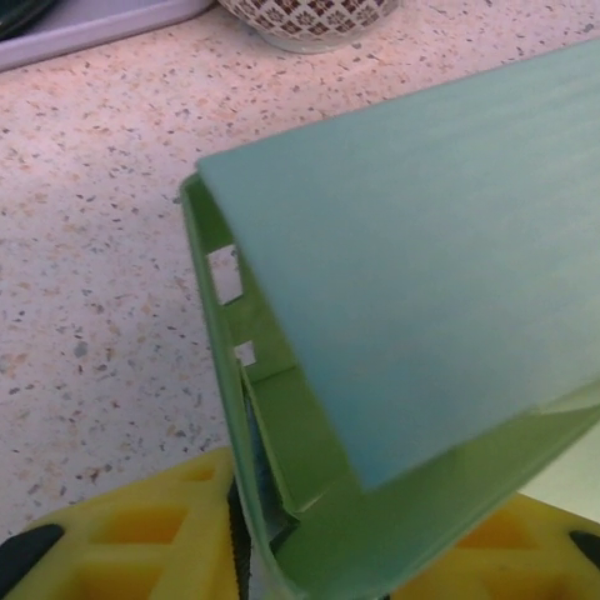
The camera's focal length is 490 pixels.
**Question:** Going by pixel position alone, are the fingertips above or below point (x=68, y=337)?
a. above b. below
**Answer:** b

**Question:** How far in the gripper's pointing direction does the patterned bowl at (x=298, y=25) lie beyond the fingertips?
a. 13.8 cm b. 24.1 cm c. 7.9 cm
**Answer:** a

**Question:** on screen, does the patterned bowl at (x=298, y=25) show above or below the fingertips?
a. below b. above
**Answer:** b

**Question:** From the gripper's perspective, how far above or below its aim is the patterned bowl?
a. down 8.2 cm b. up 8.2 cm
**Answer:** b

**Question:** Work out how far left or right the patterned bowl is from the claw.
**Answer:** left 0.7 cm

